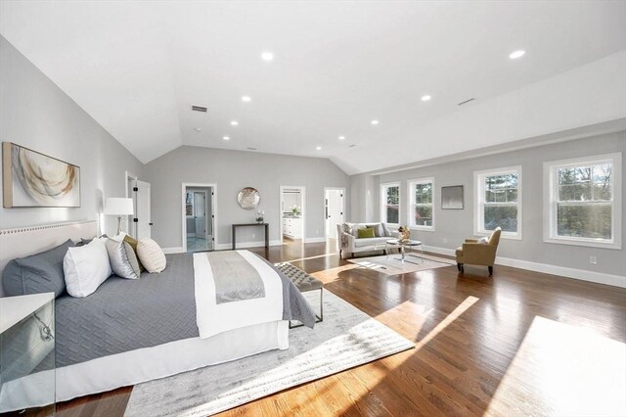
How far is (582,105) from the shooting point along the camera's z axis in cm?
371

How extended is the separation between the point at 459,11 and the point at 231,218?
6.95 meters

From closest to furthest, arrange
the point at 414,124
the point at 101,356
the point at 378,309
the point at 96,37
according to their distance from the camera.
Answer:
the point at 101,356, the point at 96,37, the point at 378,309, the point at 414,124

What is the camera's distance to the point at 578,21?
7.80 ft

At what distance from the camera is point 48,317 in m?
1.49

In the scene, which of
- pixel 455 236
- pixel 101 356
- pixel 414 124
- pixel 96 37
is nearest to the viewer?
pixel 101 356

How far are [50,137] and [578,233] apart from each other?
24.3ft

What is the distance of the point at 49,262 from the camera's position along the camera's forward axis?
1.87m

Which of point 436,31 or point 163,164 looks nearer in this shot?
point 436,31

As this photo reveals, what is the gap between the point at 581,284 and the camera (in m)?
4.14

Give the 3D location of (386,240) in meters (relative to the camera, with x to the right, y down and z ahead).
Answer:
(1.85, 0.80, 6.51)

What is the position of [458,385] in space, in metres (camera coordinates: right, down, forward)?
(1.06, 1.28, 1.89)

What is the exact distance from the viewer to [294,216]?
34.5 feet

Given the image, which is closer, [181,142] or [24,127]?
[24,127]

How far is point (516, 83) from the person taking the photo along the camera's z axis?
142 inches

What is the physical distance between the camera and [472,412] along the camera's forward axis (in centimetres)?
164

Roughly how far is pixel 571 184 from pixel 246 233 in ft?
24.7

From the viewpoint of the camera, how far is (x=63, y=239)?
247 centimetres

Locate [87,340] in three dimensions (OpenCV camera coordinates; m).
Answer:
(-1.52, 0.89, 1.76)

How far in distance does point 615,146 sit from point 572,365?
3.91 m

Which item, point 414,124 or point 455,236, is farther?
point 455,236

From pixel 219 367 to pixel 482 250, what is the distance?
471 cm

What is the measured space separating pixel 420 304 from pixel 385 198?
582 centimetres
